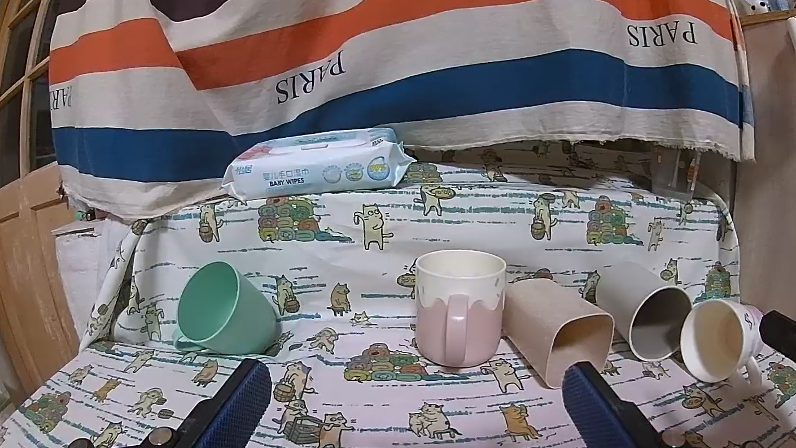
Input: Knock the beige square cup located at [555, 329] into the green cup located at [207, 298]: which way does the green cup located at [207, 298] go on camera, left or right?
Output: left
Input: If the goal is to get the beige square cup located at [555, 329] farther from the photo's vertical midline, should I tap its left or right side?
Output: left
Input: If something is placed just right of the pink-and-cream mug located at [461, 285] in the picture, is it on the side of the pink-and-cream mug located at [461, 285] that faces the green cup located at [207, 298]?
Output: no
